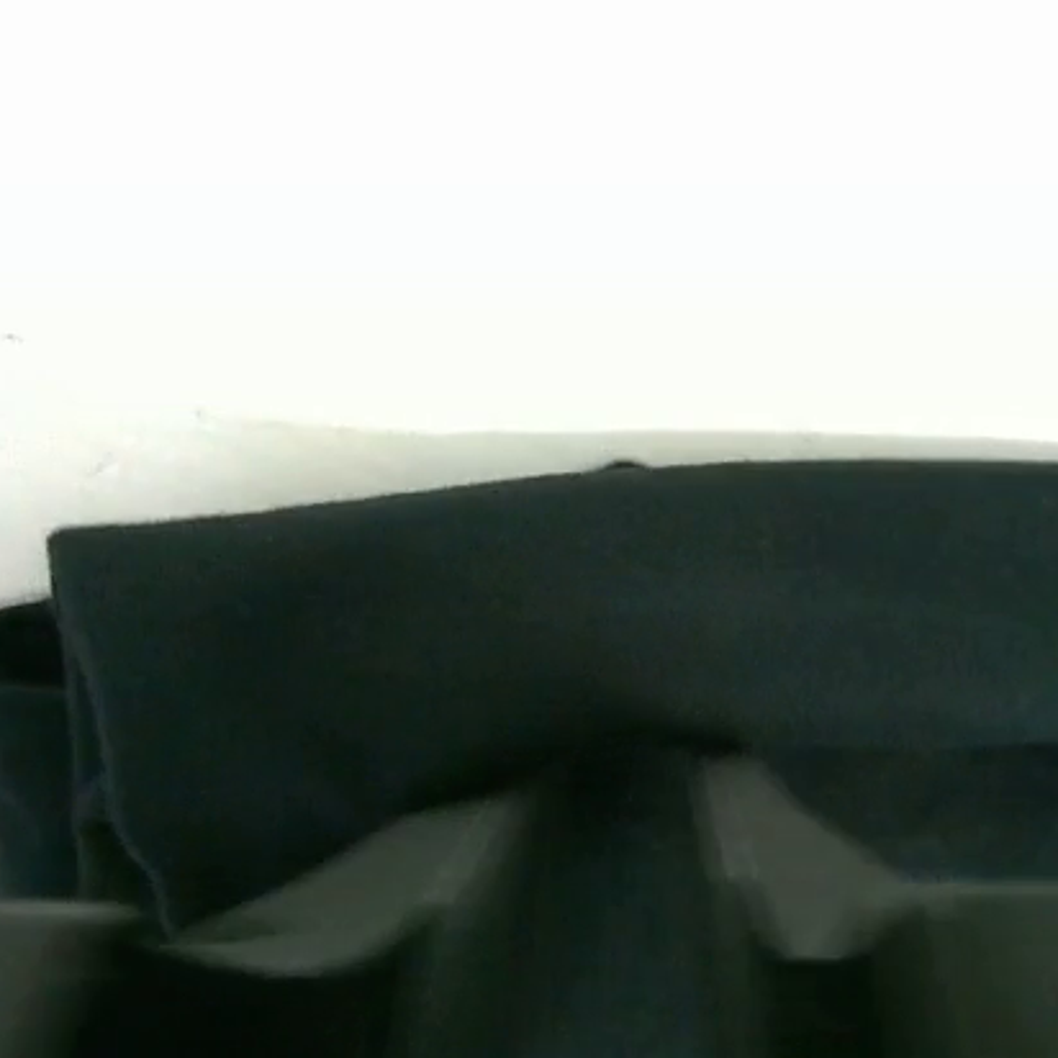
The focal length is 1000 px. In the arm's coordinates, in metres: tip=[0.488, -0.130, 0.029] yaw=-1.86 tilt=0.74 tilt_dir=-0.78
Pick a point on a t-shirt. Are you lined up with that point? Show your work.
T-shirt: pixel (730, 607)
Where the gripper would land if it went straight down: (611, 736)
Gap right in the image ≈ 0.020 m
Gap up in the image ≈ 0.017 m
Image right, in the arm's axes = (cos(yaw), sin(yaw)) = (cos(-1.86), sin(-1.86)) = (-0.285, -0.958)
Image up, in the arm's axes = (-sin(yaw), cos(yaw)) = (0.958, -0.285)
Move = gap right × image right + gap up × image up = 0.020 × (-0.285, -0.958) + 0.017 × (0.958, -0.285) = (0.011, -0.024) m
New position = tip + move = (0.488, -0.130) + (0.011, -0.024) = (0.499, -0.154) m
Distance to move = √(0.011² + (-0.024)²) = 0.026 m
Lined up (within 0.02 m)? 0.026 ≥ 0.02, so no
